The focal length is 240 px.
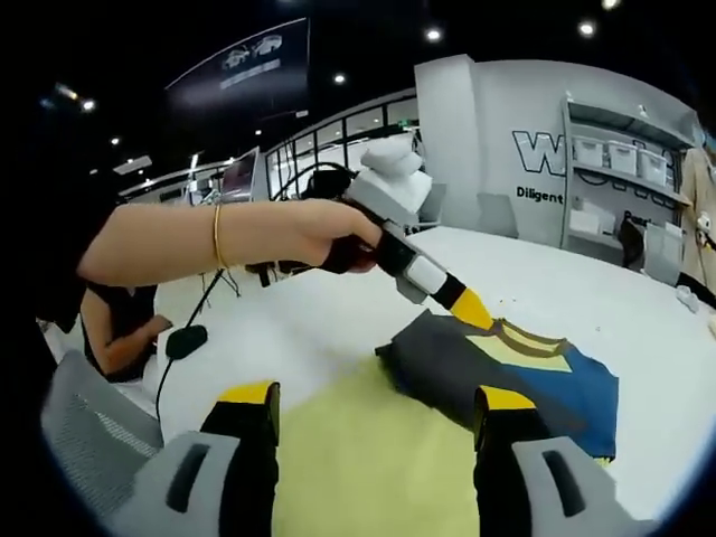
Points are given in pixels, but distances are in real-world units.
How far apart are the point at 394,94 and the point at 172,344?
13.174ft

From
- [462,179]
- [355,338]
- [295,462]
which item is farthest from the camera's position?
[462,179]

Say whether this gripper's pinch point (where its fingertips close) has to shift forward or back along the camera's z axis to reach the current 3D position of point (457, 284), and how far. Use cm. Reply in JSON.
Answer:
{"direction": "forward", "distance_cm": 7.0}

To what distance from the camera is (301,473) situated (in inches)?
6.20

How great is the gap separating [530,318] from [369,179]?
37.0cm

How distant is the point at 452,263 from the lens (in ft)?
2.07

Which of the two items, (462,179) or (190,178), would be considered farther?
(190,178)

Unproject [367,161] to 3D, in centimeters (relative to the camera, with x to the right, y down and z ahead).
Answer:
(-0.4, -10.9, 19.6)

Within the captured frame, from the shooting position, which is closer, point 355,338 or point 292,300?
point 355,338

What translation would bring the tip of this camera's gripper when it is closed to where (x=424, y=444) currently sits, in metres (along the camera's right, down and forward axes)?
(0.040, 0.104, 0.057)

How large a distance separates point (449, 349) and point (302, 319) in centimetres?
26.0

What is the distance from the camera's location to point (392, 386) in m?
0.26

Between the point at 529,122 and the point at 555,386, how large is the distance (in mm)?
2676

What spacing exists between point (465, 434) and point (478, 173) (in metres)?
2.43

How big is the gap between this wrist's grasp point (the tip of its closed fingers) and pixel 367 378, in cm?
16.4

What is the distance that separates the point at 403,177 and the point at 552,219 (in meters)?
2.52

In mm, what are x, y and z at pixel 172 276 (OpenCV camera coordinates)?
(-178, -3, 156)

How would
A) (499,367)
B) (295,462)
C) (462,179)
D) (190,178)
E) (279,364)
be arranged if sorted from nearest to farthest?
(295,462) → (499,367) → (279,364) → (462,179) → (190,178)

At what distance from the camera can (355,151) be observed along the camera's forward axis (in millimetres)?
3871

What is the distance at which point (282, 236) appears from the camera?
184 mm

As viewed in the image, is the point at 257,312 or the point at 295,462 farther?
the point at 257,312

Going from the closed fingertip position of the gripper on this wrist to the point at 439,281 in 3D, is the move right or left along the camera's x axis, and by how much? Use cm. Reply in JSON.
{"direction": "right", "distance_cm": 4.8}

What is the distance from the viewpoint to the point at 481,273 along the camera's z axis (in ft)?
1.83

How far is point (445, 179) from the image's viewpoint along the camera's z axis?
2266mm

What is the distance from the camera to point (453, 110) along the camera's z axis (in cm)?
192.1

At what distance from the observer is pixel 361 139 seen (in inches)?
144.60

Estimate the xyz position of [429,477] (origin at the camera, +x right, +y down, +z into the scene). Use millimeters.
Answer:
(51, 174, 151)
